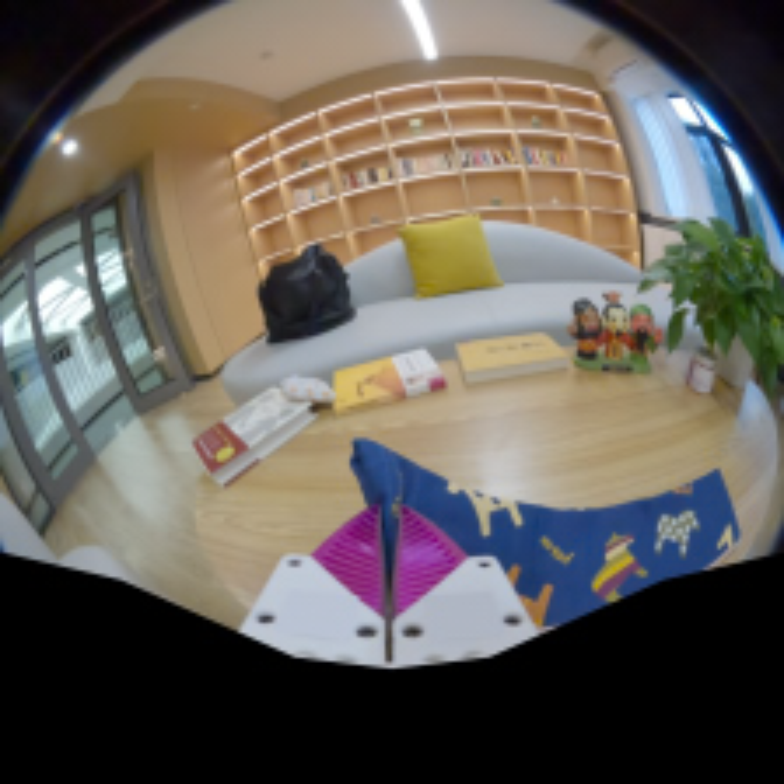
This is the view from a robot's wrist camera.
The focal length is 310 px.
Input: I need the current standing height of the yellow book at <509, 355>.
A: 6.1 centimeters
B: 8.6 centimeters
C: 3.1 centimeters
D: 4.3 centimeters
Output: C: 3.1 centimeters
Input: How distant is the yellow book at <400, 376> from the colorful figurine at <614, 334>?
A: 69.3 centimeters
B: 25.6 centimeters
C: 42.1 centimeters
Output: C: 42.1 centimeters
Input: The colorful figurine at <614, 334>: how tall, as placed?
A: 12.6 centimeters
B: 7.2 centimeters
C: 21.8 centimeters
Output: A: 12.6 centimeters
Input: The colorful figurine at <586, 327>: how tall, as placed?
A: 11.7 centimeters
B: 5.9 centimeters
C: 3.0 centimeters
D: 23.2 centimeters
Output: A: 11.7 centimeters
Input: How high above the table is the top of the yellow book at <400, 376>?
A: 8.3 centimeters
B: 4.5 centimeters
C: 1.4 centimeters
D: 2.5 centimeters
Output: D: 2.5 centimeters
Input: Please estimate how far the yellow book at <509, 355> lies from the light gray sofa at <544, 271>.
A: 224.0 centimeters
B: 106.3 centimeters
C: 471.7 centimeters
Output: B: 106.3 centimeters
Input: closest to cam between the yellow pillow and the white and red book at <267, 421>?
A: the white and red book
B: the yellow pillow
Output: A: the white and red book
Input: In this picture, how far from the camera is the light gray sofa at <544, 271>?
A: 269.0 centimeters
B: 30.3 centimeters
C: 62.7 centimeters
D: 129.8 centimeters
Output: D: 129.8 centimeters
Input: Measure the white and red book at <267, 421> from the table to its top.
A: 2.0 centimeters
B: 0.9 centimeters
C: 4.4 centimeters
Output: C: 4.4 centimeters
